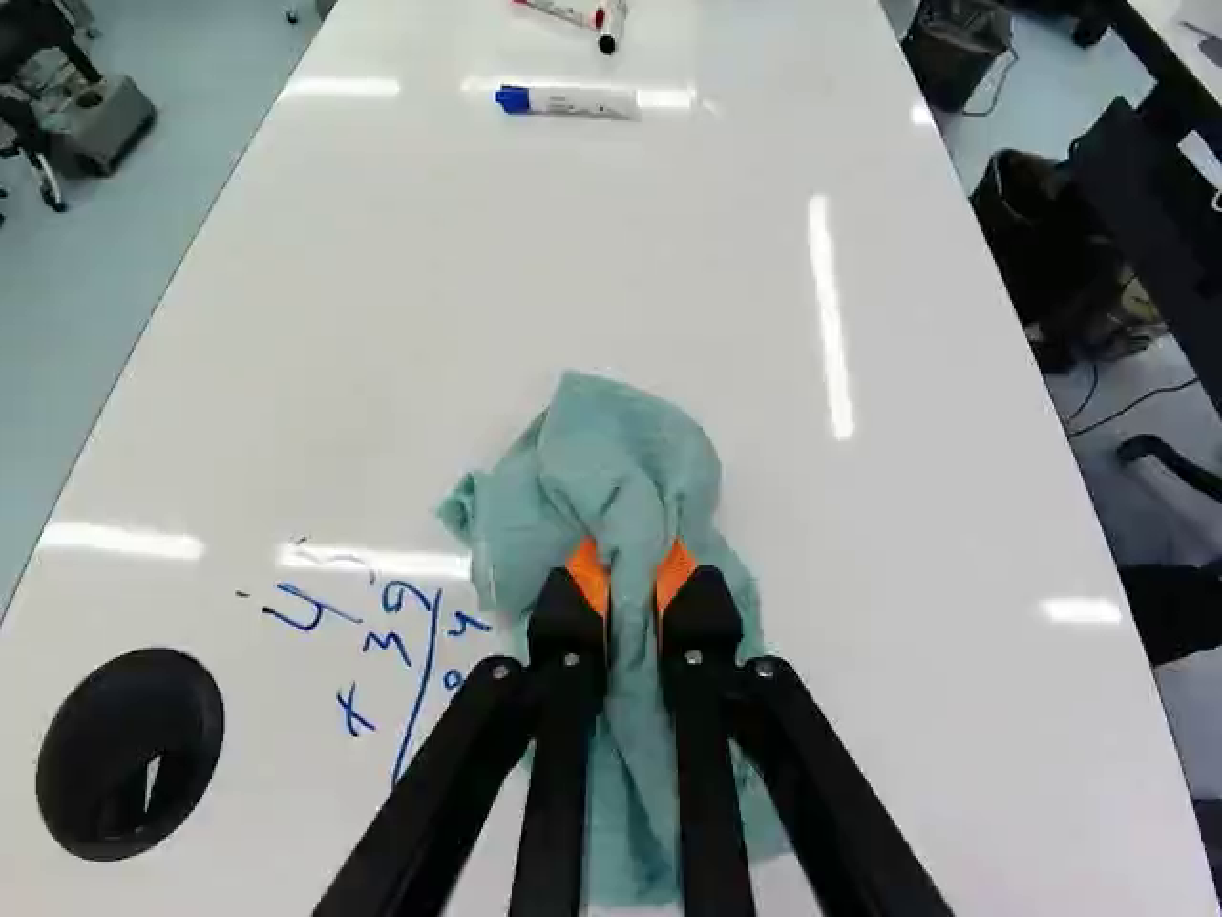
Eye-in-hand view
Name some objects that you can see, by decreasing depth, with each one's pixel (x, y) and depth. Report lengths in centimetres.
1. black trash bin: [949, 46]; 128.7 cm
2. blue marker: [514, 100]; 38.5 cm

